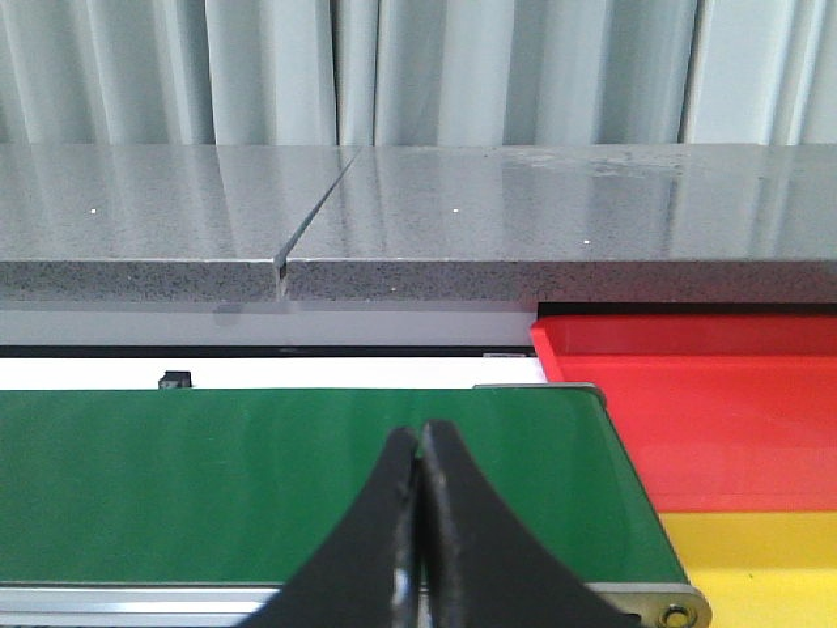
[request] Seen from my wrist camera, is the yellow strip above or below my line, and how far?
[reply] Down: 183 mm
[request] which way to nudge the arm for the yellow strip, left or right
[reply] Right
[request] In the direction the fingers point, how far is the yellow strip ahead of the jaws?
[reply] Roughly 176 mm
